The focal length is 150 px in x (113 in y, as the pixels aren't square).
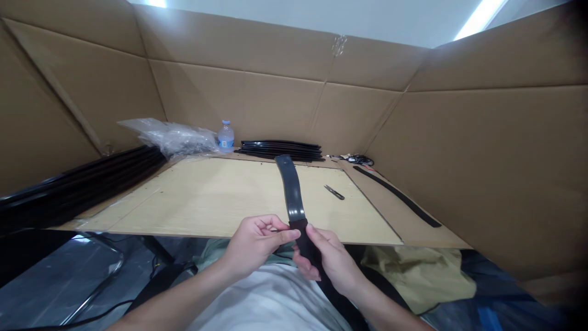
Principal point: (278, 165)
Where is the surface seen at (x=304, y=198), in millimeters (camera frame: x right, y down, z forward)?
(83, 142, 464)

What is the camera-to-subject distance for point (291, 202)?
0.733ft

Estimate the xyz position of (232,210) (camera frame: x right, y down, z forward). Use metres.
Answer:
(-0.121, 0.157, 0.383)

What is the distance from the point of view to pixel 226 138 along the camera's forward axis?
68.2 cm

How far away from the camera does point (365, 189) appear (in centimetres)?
55.7

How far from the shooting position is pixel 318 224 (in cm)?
36.9

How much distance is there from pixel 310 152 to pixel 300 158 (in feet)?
0.215

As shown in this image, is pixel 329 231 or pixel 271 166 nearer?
pixel 329 231

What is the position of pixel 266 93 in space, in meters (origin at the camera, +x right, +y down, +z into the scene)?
(-0.052, -0.415, 0.632)

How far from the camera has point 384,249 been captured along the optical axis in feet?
2.345

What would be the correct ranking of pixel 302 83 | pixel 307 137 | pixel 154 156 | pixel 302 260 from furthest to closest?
pixel 307 137
pixel 302 83
pixel 154 156
pixel 302 260

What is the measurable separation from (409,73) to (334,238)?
0.861 m

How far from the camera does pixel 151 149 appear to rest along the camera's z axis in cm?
57.1

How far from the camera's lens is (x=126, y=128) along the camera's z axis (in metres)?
0.540

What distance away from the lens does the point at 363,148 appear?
0.820 m

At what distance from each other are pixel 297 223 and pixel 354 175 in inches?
21.37

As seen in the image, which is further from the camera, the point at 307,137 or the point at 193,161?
the point at 307,137

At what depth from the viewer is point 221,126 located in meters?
0.706

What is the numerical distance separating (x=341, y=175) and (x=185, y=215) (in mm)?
592

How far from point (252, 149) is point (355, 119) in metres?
0.542

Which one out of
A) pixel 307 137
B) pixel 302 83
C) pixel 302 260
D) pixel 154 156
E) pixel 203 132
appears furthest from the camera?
pixel 307 137

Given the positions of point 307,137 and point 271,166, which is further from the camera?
point 307,137

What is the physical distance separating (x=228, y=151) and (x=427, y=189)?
0.836 m
